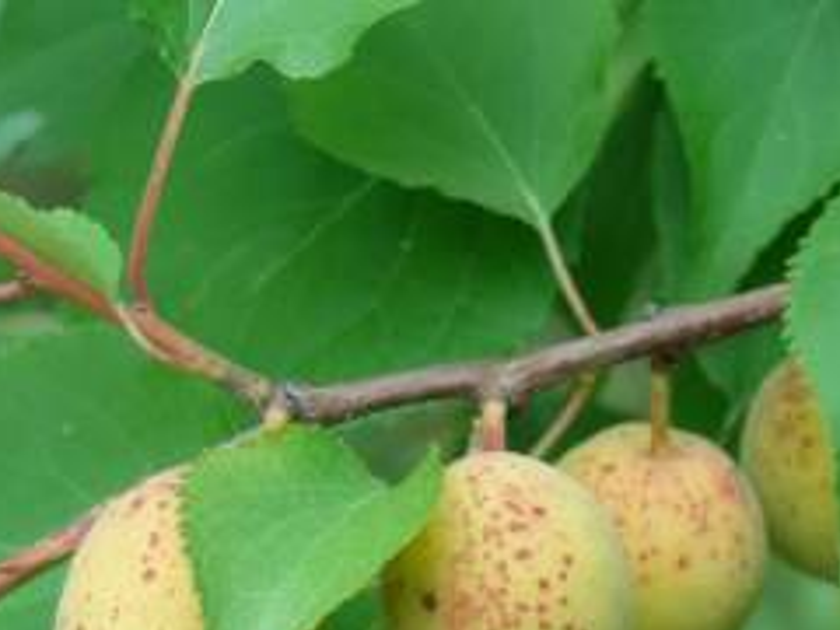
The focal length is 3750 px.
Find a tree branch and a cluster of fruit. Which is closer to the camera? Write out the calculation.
Tree branch: at (544, 362), depth ≈ 55.0 cm
Cluster of fruit: at (572, 582), depth ≈ 49.9 cm
Depths: 49.9 < 55.0
Closer: cluster of fruit
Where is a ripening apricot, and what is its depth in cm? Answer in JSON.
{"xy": [509, 607], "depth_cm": 49.5}
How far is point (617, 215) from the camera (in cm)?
66.5
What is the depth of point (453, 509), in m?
0.503
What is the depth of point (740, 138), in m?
0.564
